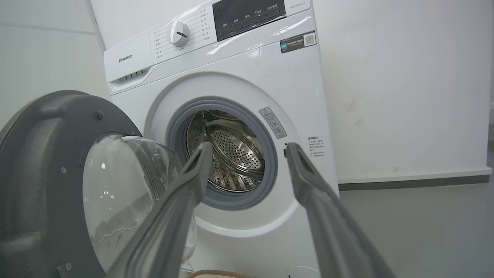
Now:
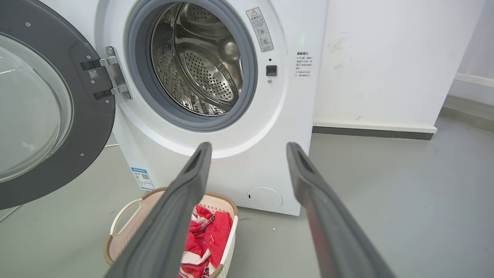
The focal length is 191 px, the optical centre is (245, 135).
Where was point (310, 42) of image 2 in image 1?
[317, 128]
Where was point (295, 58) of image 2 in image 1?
[307, 142]
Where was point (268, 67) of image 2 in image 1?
[285, 150]
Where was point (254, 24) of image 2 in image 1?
[267, 119]
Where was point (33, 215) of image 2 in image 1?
out of view
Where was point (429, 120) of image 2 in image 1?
[478, 161]
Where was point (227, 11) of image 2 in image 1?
[244, 112]
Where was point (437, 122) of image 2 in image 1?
[489, 160]
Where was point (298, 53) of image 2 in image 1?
[309, 138]
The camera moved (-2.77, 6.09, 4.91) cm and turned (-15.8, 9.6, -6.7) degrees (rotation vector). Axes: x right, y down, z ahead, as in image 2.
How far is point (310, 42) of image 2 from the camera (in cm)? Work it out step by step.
Match in image 1: (317, 128)
Lens distortion: small
Without the rotation = (317, 128) rotated by (15.8, -9.6, 6.7) degrees = (288, 82)
Parallax in y = 82 - 42 = 40 px
Pixels from centre = 82 - 135 = -53 px
Depth = (focal length * move down - pixels from centre * move ahead) / parallax = (191 * 6.09 - (-53) * 4.91) / 40 = (1163.19 - (-260.23)) / 40 = 1423.42 / 40 = 35.6 cm
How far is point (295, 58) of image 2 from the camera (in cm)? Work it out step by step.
Match in image 1: (307, 142)
Lens distortion: small
Without the rotation = (307, 142) rotated by (15.8, -9.6, 6.7) degrees = (276, 95)
Parallax in y = 95 - 58 = 37 px
Pixels from centre = 95 - 135 = -40 px
Depth = (focal length * move down - pixels from centre * move ahead) / parallax = (191 * 6.09 - (-40) * 4.91) / 37 = (1163.19 - (-196.4)) / 37 = 1359.59 / 37 = 36.7 cm
